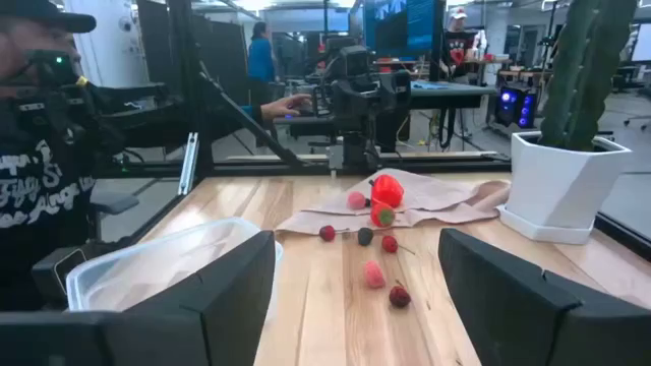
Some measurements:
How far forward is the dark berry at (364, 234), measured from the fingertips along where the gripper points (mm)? 340 millimetres
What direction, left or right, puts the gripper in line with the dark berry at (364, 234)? right
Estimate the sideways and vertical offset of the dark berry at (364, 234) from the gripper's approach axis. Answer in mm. right by 46 millimetres / down by 187 millimetres
